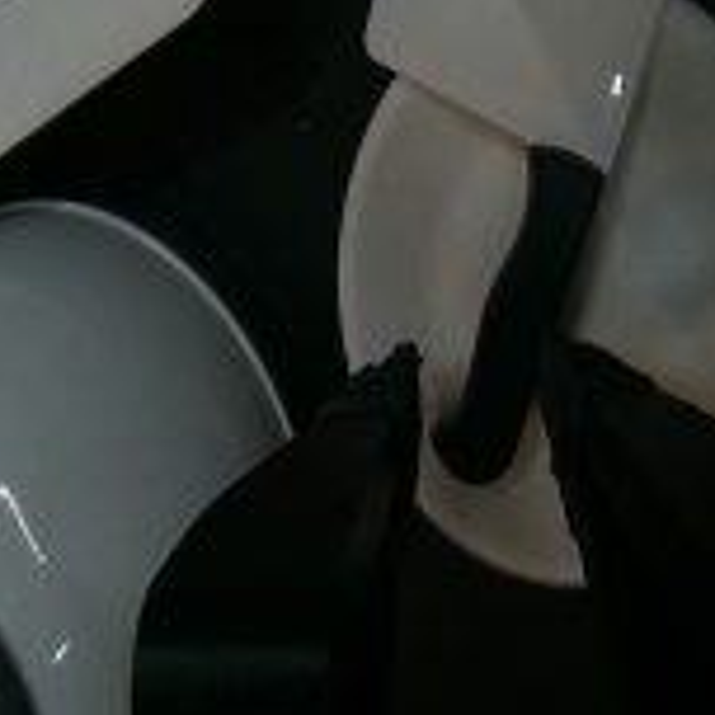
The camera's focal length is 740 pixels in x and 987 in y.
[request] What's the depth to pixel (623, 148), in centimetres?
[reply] 14.8 cm, roughly.
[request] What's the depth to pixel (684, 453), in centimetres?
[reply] 9.1 cm, roughly.
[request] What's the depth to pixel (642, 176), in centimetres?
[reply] 14.9 cm, roughly.
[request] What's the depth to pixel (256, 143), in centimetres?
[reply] 18.0 cm, roughly.
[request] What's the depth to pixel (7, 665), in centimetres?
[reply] 14.6 cm, roughly.
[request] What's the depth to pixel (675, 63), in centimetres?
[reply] 14.2 cm, roughly.
